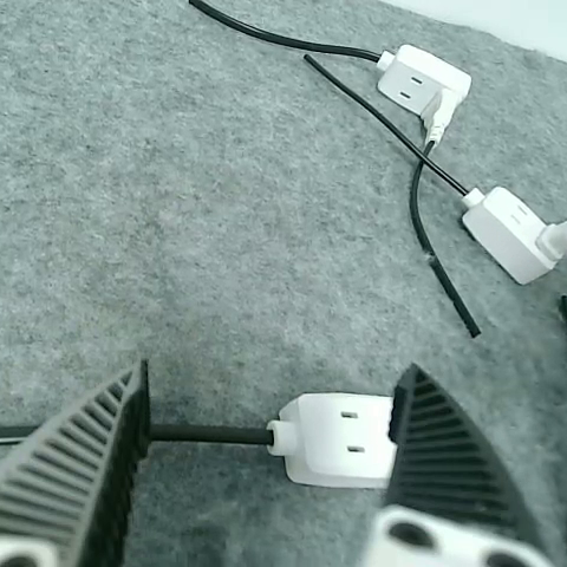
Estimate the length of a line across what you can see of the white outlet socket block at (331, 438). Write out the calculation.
Actual span ≈ 3.1 cm
Opposite edges: (331, 393), (331, 487)
Span in the image = 487 - 393 = 94 px
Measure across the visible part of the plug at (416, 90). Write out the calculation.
Actual span ≈ 5.6 cm
Opposite edges: (378, 67), (452, 111)
Span in the image = sqrt((452 - 378)^2 + (111 - 67)^2) = 86 px
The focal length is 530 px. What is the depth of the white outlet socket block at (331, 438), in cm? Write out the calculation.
Distance = focal length * actual span / span in the image = 530 * 3.1 / 94 = 17.5 cm
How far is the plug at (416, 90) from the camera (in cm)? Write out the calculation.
Distance = focal length * actual span / span in the image = 530 * 5.6 / 86 = 34.5 cm
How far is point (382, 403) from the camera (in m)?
0.194
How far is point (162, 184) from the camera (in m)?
0.242
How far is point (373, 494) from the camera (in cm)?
19.5
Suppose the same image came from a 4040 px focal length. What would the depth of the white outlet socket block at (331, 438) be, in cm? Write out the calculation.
Distance = focal length * actual span / span in the image = 4040 * 3.1 / 94 = 133.2 cm
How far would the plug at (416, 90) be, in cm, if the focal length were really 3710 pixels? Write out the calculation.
Distance = focal length * actual span / span in the image = 3710 * 5.6 / 86 = 241.6 cm
